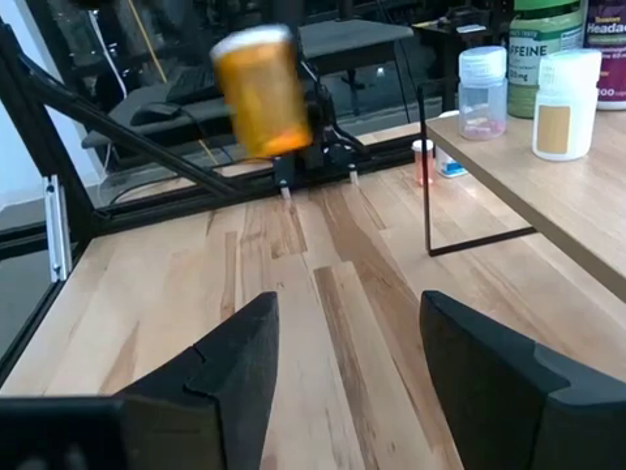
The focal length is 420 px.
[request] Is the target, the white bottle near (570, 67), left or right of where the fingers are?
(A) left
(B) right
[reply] B
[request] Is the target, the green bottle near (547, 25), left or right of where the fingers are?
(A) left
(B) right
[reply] B
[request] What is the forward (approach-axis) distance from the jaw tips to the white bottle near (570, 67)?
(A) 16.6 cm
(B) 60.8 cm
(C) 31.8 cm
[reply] A
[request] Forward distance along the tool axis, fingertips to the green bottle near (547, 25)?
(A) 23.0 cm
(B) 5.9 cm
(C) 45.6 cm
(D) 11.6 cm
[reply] A
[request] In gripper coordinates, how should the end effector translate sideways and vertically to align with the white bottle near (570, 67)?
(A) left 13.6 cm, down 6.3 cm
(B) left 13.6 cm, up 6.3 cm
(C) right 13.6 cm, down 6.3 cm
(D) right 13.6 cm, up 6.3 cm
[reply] D
